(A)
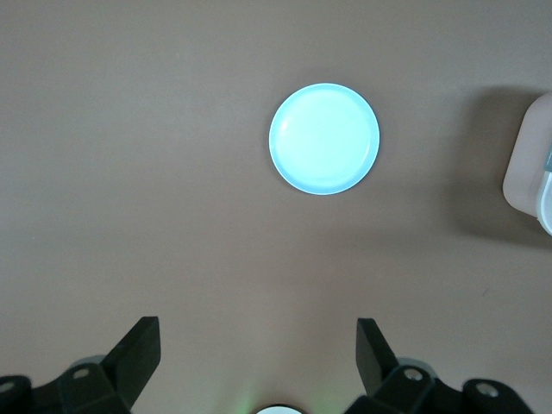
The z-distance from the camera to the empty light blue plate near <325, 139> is 22.7 in.
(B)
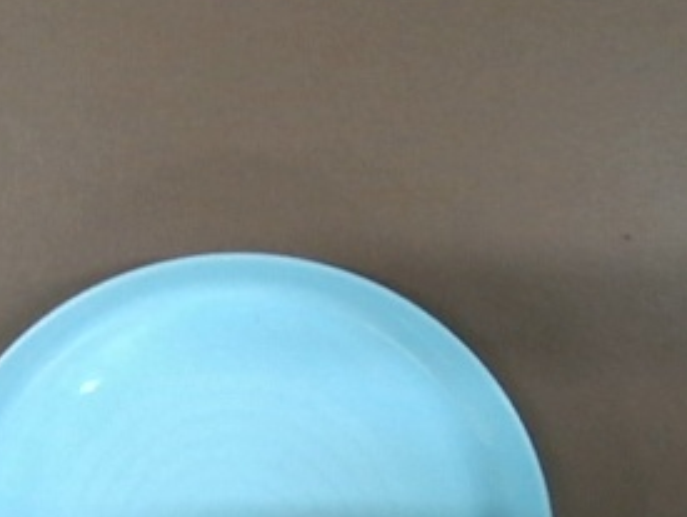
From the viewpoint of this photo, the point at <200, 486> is 11.2 in away.
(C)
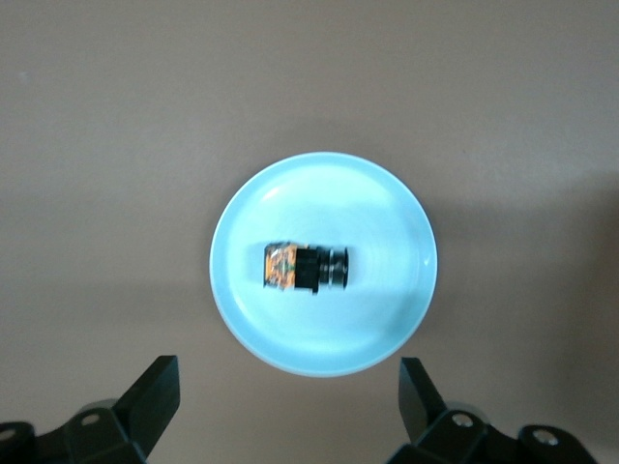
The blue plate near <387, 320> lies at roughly 12.7 in from the camera.
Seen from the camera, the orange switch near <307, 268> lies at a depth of 11.6 in.
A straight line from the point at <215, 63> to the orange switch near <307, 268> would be 7.2 in long.
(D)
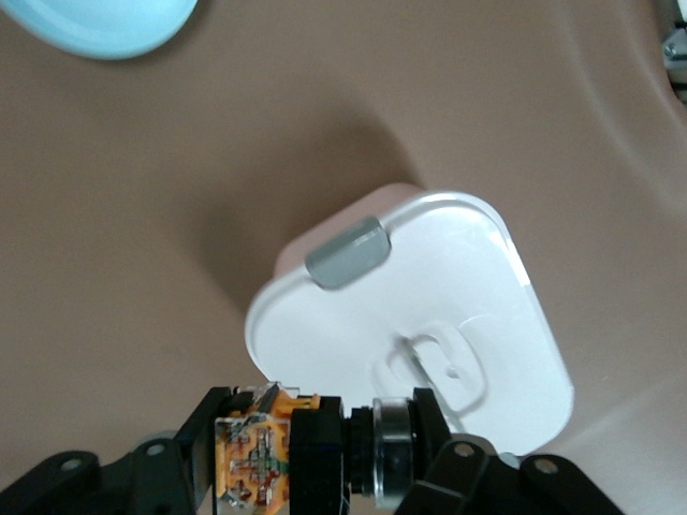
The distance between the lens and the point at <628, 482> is 30.3 in.
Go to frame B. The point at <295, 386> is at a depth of 11.3 in.
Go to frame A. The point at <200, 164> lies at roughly 24.0 in from the camera.
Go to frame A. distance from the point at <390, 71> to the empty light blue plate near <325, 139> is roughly 6.0 in
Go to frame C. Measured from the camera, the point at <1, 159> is 12.3 in away.
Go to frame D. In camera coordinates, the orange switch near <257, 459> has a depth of 5.0 in.
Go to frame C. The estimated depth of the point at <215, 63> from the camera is 12.0 in.
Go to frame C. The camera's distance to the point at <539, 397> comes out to 13.5 in.
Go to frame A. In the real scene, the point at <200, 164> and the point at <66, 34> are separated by 12.7 in, point to point.
